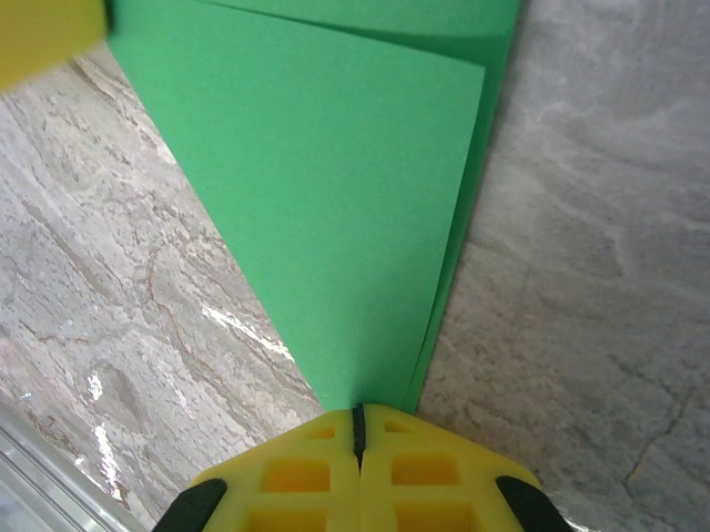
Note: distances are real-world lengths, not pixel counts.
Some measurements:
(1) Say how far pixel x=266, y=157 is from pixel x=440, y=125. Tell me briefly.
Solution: 1.4 inches or so.
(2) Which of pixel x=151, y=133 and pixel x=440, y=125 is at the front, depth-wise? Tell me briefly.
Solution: The closer one is pixel x=440, y=125.
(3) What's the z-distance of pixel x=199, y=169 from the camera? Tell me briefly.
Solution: 3.6 inches from the camera.
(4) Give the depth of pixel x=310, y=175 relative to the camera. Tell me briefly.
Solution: 3.1 inches, roughly.
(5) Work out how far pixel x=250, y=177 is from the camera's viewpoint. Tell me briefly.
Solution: 3.4 inches, roughly.
